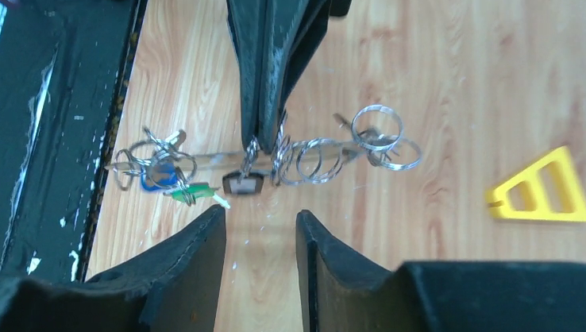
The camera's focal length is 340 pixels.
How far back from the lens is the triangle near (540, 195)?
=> 0.423 meters
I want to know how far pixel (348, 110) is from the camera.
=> 0.405 meters
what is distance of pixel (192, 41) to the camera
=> 0.378 meters
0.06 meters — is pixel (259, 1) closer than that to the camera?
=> nope
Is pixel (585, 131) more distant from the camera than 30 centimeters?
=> yep
